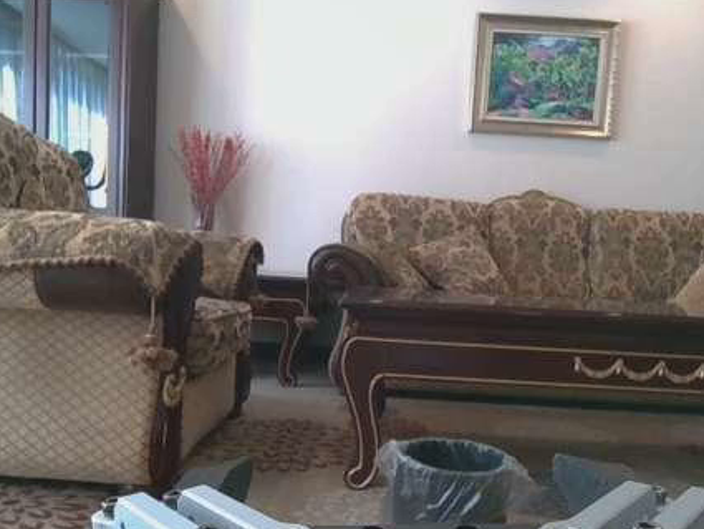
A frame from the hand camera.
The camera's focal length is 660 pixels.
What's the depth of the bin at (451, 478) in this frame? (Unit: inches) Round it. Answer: ~42 in
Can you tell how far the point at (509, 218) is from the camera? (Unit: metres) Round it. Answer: ~3.48 m
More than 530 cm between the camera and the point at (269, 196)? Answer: No
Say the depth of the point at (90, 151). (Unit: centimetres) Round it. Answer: ~349 cm
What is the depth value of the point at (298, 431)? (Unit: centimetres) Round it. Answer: ~223 cm
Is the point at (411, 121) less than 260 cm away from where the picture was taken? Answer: No
